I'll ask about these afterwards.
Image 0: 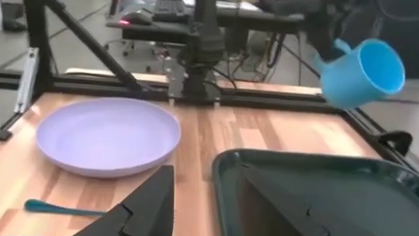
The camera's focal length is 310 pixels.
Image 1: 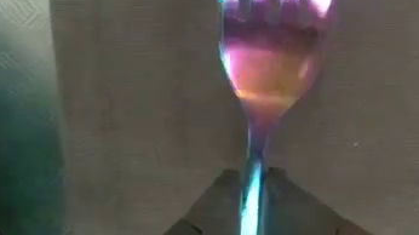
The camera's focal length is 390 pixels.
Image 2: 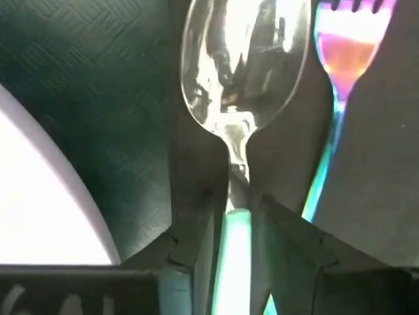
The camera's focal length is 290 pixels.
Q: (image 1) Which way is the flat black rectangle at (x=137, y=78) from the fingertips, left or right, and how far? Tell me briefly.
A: Maybe 3cm left.
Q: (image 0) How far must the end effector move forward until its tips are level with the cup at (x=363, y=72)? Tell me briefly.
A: The cup at (x=363, y=72): 30cm.
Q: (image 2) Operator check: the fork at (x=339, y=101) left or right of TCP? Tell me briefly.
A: right
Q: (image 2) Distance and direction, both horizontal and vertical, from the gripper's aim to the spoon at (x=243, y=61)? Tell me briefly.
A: Needs 0cm right and 5cm up to point at the spoon at (x=243, y=61).
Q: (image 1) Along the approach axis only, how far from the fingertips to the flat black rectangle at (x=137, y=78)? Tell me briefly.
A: It's 2cm.
